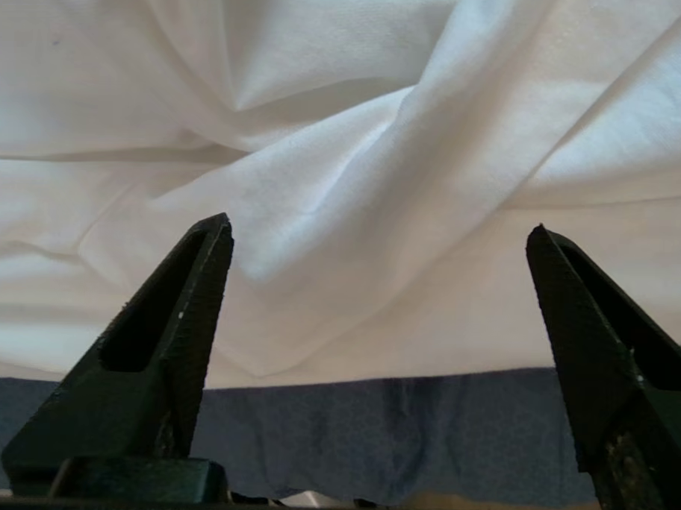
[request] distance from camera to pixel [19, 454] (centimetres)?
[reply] Estimated at 6.0 centimetres.
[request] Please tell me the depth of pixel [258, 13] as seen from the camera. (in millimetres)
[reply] Looks like 145 millimetres.
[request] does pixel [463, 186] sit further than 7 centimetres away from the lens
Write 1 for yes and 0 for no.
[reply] 1
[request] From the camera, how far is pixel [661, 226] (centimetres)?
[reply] I'd estimate 17.0 centimetres.
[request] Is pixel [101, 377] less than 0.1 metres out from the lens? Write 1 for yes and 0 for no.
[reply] 1
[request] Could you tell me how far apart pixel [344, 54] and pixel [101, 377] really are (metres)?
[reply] They're about 0.119 metres apart.
